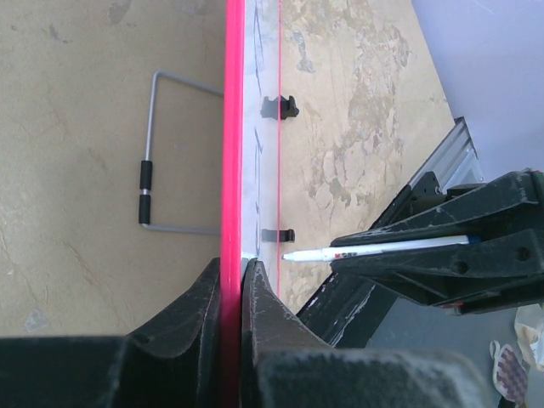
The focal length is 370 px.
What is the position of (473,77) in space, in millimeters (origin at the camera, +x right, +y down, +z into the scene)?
(385, -241, 712)

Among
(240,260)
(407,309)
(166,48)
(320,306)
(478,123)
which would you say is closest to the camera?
(240,260)

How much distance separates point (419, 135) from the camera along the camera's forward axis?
2.188 ft

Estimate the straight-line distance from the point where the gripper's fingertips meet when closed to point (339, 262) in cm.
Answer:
12.1

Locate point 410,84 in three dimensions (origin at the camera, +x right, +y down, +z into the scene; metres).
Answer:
(0.245, -0.212, 0.660)

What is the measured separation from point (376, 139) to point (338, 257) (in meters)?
0.37

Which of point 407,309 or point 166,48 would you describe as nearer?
point 166,48

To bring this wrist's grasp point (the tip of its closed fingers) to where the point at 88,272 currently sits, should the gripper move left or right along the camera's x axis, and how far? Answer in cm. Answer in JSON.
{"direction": "left", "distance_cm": 13.7}

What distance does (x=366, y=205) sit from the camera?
0.55 metres

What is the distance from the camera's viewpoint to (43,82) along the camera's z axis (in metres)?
0.29

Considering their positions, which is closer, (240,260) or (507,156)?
(240,260)

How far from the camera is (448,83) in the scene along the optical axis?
2.447ft

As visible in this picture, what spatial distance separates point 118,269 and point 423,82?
24.99 inches

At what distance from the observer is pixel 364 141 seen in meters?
0.56

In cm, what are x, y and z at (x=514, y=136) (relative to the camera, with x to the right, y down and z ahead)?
(47.4, -13.2, 73.1)

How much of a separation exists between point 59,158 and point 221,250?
0.24 metres

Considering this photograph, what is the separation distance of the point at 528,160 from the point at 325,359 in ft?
2.86

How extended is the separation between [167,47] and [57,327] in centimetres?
27.5

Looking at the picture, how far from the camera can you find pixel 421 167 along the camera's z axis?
660mm

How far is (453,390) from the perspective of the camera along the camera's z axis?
34 mm

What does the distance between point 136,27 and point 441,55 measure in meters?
0.61

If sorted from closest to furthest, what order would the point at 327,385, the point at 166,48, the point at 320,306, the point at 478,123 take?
the point at 327,385 < the point at 166,48 < the point at 320,306 < the point at 478,123

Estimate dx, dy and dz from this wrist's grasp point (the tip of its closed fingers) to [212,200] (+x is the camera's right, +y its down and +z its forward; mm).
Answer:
(-47, -29, 229)

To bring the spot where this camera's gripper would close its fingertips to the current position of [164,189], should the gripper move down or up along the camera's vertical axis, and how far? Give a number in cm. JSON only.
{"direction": "up", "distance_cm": 3.9}

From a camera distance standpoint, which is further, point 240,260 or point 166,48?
point 166,48

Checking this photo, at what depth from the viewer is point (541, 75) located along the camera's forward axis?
2.123ft

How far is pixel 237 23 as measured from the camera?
0.387 feet
